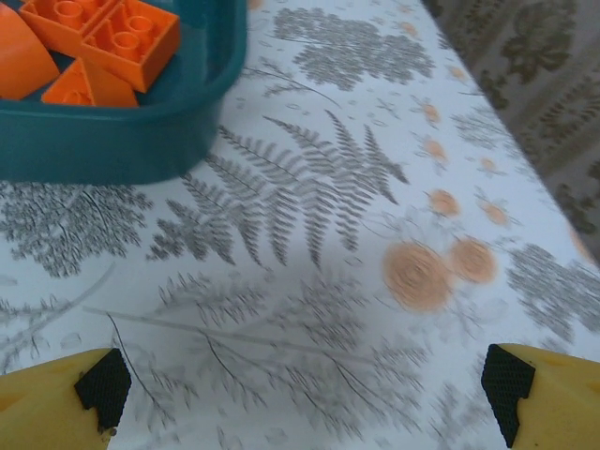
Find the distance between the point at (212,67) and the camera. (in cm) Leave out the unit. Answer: 22.7
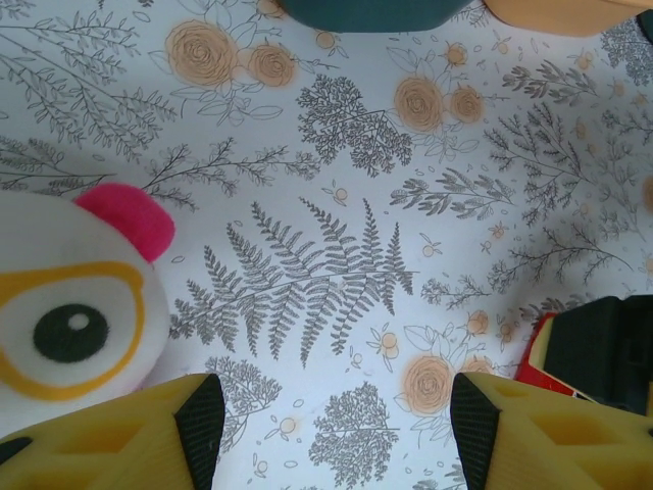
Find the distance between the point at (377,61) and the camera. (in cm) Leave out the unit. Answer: 27.2
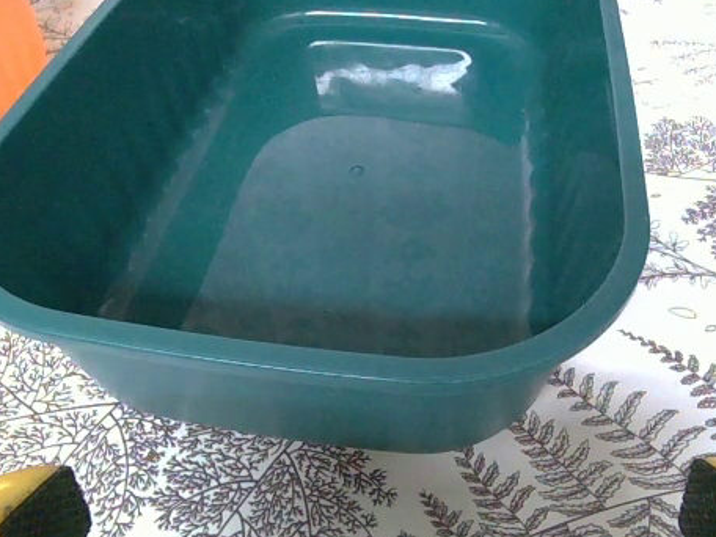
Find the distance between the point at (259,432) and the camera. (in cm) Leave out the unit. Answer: 16.7
